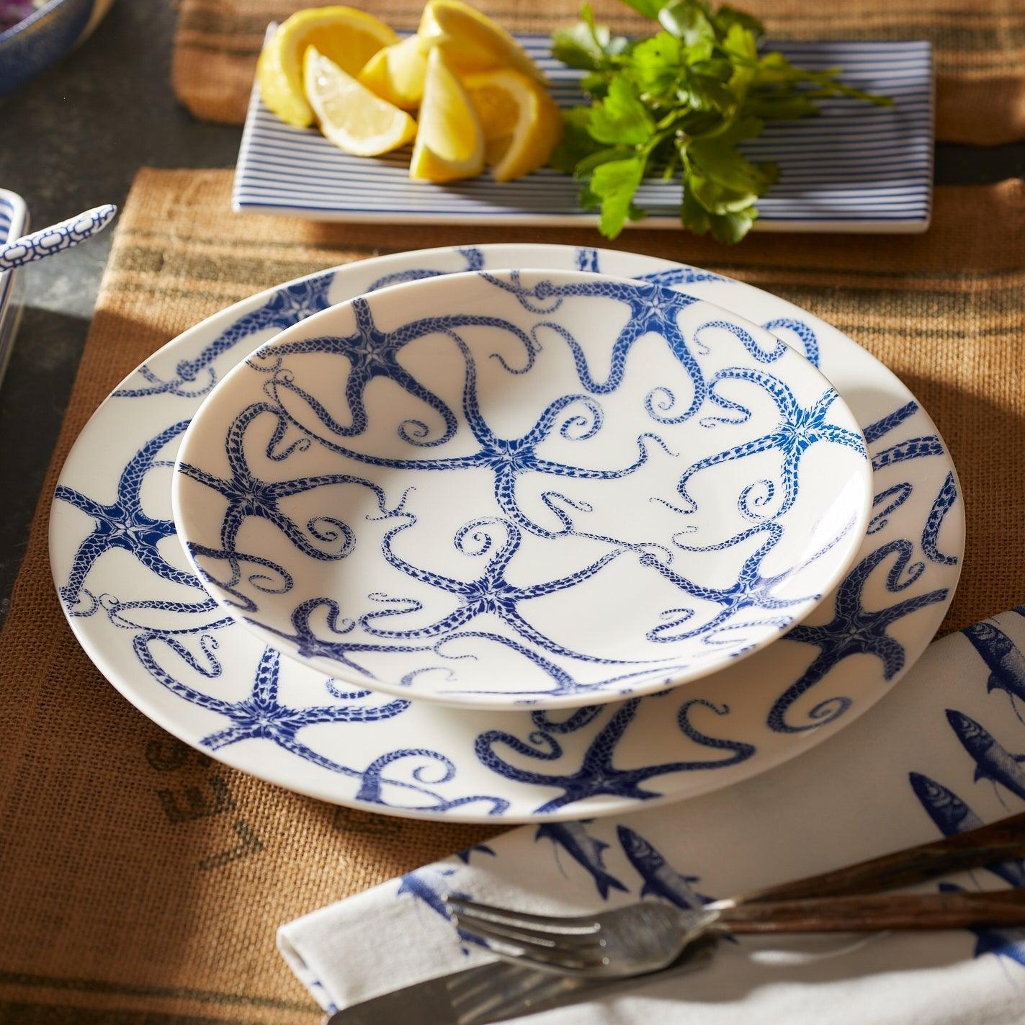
What's the grasp width for the lemon wedge at (329,40)? Reply in plain English.
Roughly 32 mm.

Compute the depth of the lemon wedge at (329,40) in camera coordinates. Reply in plain English.
677 mm, roughly.

The large white plate at (456,743) — real length? Reply in plain English.
Looks like 254 mm.

Held next to each other, which is bigger, the blue and white bowl at (521,491) or the striped rectangular tray at (807,153)? Reply in plain English.
Probably the striped rectangular tray.

